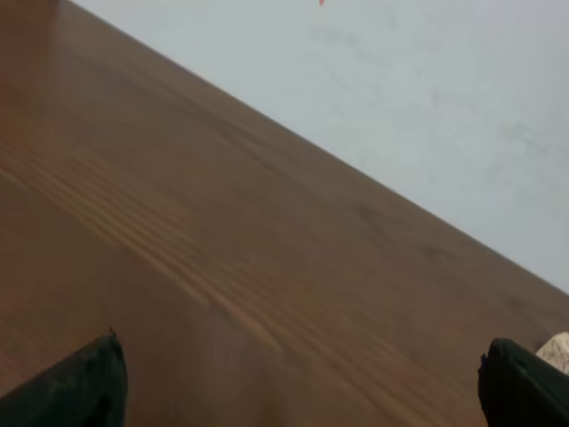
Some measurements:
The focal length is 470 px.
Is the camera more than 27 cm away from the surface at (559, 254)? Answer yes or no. Yes.
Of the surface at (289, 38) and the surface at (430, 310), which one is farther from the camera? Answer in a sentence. Comparing how far the surface at (430, 310) and the surface at (289, 38) are from the camera, the farther is the surface at (289, 38).
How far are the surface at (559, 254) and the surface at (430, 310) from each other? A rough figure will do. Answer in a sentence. Going straight from the surface at (559, 254) to the surface at (430, 310) covers 27 cm.
